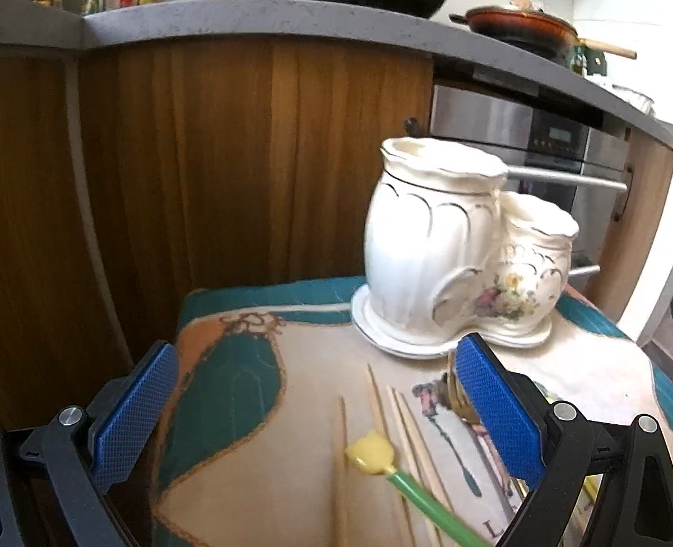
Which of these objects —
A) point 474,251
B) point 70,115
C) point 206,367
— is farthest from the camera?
point 70,115

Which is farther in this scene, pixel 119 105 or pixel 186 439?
pixel 119 105

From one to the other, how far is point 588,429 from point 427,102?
45.2 cm

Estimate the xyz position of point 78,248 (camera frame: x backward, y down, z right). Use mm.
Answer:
(-348, -25, -327)

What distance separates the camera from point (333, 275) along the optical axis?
0.52 m

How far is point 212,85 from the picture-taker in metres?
0.34

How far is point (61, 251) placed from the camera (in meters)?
0.30

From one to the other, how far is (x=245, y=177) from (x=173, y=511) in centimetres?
37.1

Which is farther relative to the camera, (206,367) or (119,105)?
(119,105)

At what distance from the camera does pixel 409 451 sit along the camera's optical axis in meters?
0.19

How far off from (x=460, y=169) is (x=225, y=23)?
29.9cm

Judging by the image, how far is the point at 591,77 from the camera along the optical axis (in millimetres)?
661

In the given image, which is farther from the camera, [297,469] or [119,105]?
[119,105]

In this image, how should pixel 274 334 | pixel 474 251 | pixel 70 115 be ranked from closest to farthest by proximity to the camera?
pixel 474 251 → pixel 274 334 → pixel 70 115

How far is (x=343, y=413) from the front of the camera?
212mm

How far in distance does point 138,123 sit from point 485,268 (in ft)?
1.31

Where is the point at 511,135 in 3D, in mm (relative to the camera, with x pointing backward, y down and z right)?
(-475, -215, 287)

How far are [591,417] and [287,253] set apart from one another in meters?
0.42

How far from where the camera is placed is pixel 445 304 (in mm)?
218

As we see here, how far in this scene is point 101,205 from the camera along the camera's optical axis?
1.220ft

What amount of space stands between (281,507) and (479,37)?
1.737 ft

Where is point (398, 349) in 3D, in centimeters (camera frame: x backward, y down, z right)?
(-23.9, 5.4, 4.4)

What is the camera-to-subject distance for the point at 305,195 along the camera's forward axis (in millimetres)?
444
